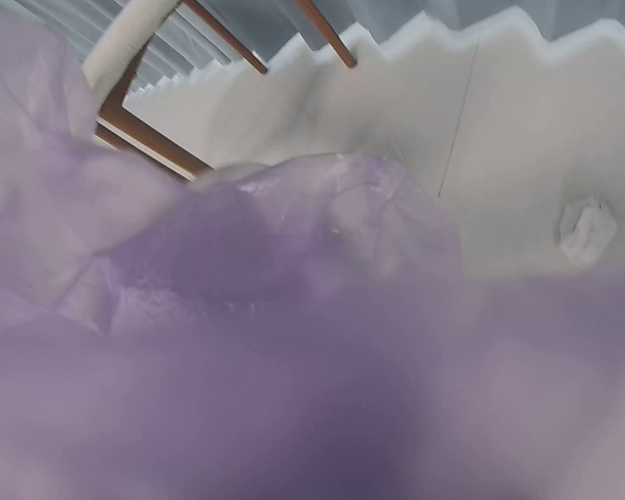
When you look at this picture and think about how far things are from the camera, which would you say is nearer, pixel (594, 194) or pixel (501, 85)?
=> pixel (594, 194)
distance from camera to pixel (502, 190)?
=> 38.4 cm
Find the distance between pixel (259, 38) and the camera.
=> 73.5 cm
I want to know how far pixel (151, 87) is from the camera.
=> 139.6 cm
